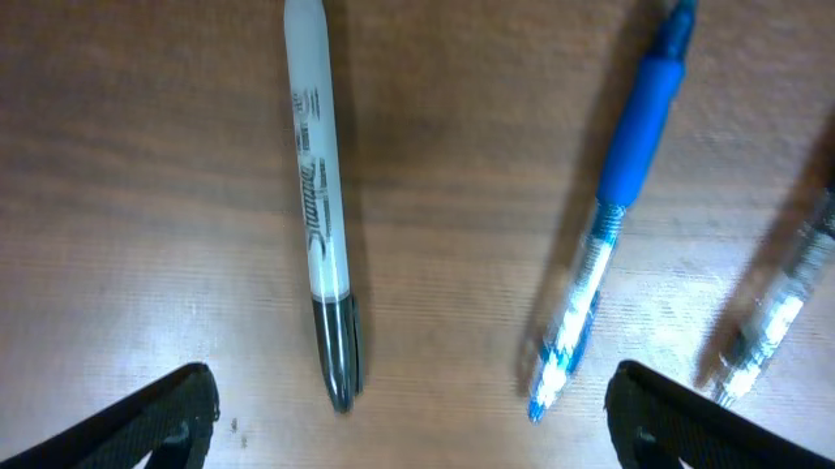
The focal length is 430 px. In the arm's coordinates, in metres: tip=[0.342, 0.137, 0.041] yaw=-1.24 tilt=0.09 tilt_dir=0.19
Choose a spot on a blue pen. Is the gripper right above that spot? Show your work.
Blue pen: pixel (659, 78)
Spot straight below the gripper: (415, 280)
Offset right in the picture ≈ 0.065 m
Offset up in the picture ≈ 0.066 m
Picture right, in the arm's axes = (cos(yaw), sin(yaw)) = (cos(-1.24), sin(-1.24)) = (0.325, -0.946)
Picture up, in the arm's axes = (-sin(yaw), cos(yaw)) = (0.946, 0.325)
Move = offset right · picture right + offset up · picture up = 0.065 · (0.325, -0.946) + 0.066 · (0.946, 0.325) = (0.084, -0.040) m
New position = tip + move = (0.342, 0.137) + (0.084, -0.040) = (0.426, 0.097) m
Distance to move = √(0.084² + (-0.040)²) = 0.093 m
Lined up (within 0.02 m)? 0.093 ≥ 0.02, so no
